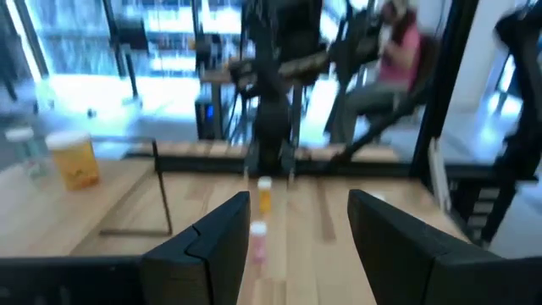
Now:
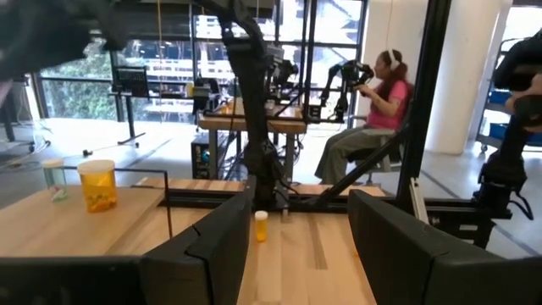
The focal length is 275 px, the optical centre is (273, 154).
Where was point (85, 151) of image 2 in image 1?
[89, 110]
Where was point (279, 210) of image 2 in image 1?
[285, 175]
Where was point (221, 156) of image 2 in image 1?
[226, 115]
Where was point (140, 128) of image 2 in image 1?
[142, 84]
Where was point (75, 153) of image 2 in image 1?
[80, 113]
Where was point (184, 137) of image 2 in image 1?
[187, 93]
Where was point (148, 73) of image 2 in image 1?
[147, 26]
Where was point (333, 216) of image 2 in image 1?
[343, 181]
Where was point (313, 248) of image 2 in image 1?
[321, 219]
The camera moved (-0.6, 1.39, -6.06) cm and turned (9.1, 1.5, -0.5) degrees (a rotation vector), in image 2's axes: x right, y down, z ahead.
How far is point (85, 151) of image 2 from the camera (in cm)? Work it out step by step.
In image 1: (89, 110)
Lens distortion: small
Without the rotation = (89, 110) rotated by (-9.1, -1.5, 0.5) degrees = (81, 152)
Disparity in x = 81 - 85 = -4 px, too small to triangulate
Depth ≈ 351.7 cm
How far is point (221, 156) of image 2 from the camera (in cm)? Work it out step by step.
In image 1: (226, 115)
Lens distortion: small
Without the rotation = (226, 115) rotated by (-9.1, -1.5, 0.5) degrees = (219, 158)
Disparity in x = 219 - 221 = -2 px, too small to triangulate
Depth ≈ 242.8 cm
